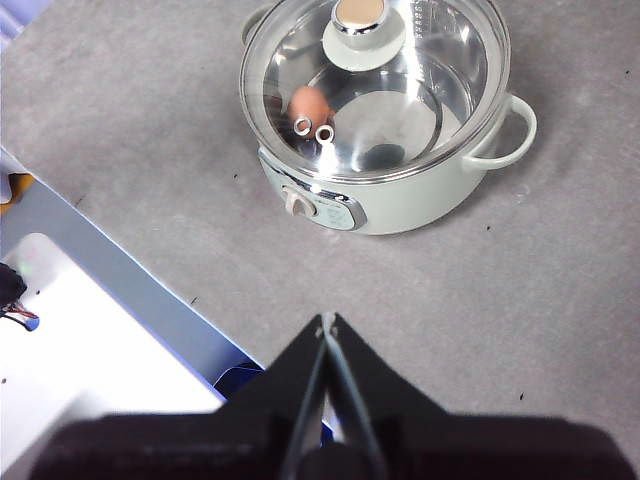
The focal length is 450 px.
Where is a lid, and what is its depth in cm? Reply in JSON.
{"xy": [363, 90], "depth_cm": 52.8}
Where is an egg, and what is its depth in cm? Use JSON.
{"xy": [307, 105], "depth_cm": 41.8}
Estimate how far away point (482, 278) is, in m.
0.454
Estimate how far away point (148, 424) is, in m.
0.056
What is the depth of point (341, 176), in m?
0.370
